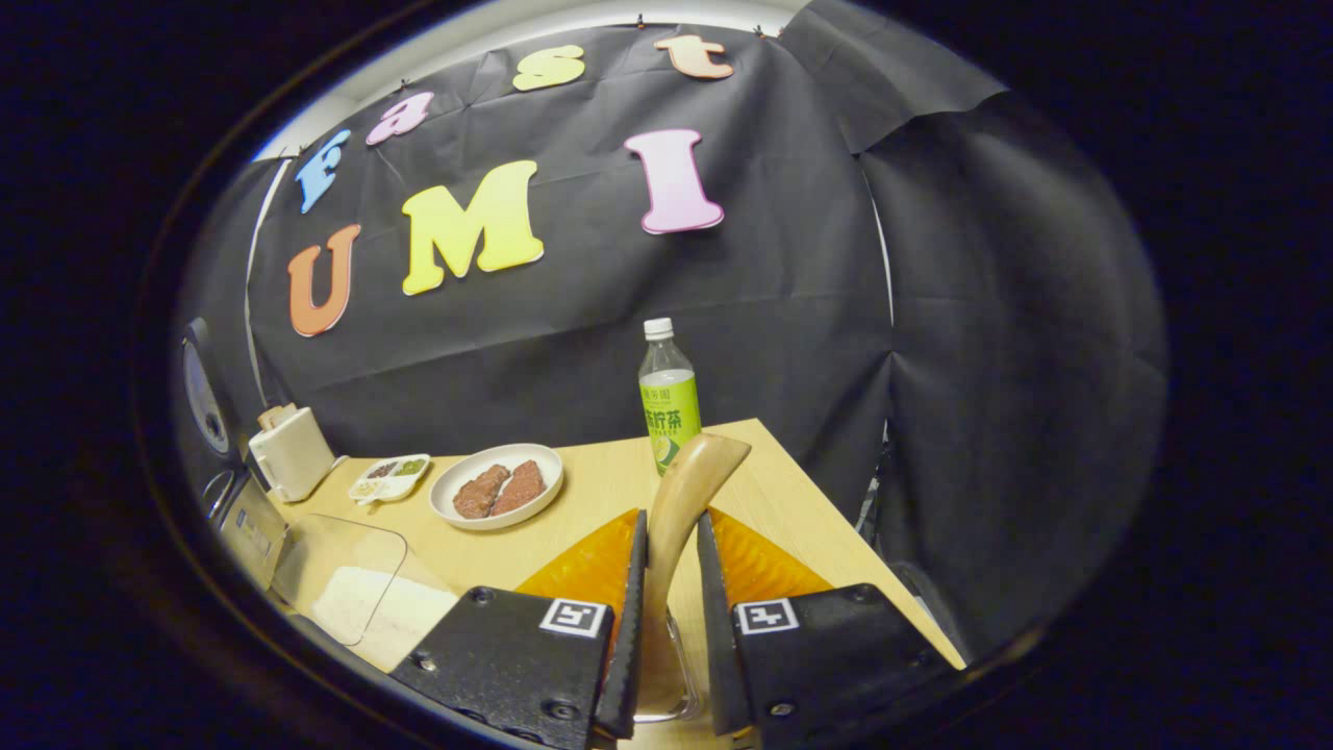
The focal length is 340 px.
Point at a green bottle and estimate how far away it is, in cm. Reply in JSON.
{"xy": [669, 394], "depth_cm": 35.4}
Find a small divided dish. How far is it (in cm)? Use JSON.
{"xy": [400, 467], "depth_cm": 44.9}
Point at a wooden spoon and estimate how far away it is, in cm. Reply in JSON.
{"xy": [710, 456], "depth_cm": 12.9}
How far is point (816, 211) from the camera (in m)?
0.58
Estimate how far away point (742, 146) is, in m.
0.55
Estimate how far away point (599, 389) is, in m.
0.69
